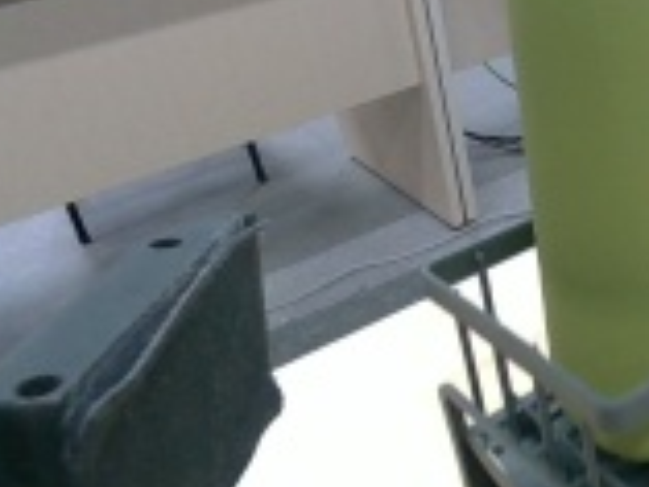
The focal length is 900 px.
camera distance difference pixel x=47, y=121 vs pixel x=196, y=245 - 1393mm
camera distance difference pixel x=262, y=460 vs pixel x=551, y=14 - 195mm
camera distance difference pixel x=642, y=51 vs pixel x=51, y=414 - 112mm
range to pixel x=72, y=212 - 2272mm
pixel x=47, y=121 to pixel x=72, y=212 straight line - 805mm
